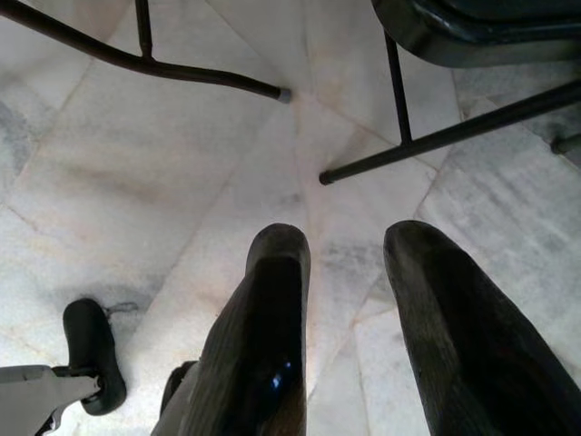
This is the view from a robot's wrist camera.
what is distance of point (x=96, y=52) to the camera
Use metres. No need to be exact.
0.48 m.
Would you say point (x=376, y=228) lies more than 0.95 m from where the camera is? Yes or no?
No.
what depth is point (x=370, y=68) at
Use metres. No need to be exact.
0.66 m.
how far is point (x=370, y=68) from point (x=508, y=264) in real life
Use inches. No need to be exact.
17 in.
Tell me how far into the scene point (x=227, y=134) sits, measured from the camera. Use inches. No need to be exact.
25 in.
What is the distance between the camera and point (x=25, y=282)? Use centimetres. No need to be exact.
61 cm.
